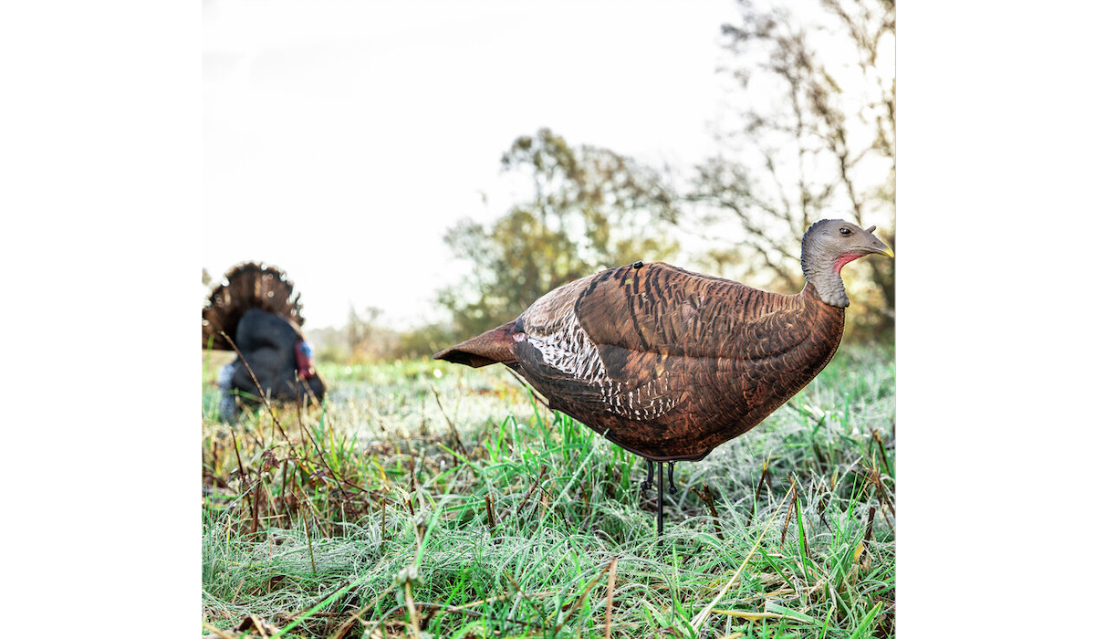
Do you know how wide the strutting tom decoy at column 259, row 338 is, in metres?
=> ~0.56 meters
